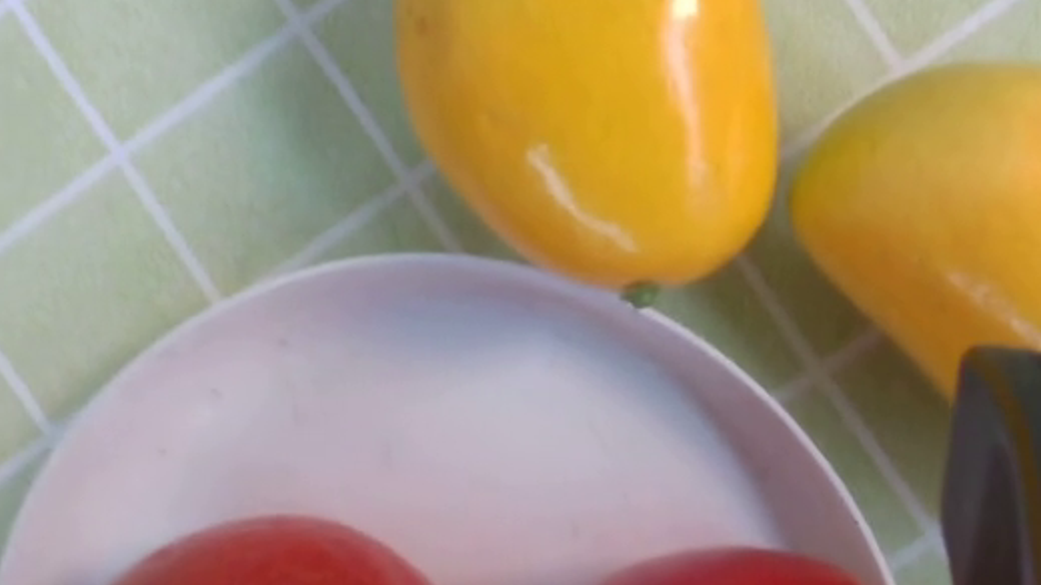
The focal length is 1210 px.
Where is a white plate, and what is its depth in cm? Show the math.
Location: (523, 431)
Edges: (55, 454), (817, 454)
Span in pixels = 817 - 55 = 762 px
Actual span ~ 15.3 cm
Distance from the camera = focal length * actual span / span in pixels = 1210 * 15.3 / 762 = 24.3 cm
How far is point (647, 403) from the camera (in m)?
0.249
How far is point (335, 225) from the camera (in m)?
0.260
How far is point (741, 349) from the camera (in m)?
0.249
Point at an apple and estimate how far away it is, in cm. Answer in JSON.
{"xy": [265, 583], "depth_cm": 19.8}
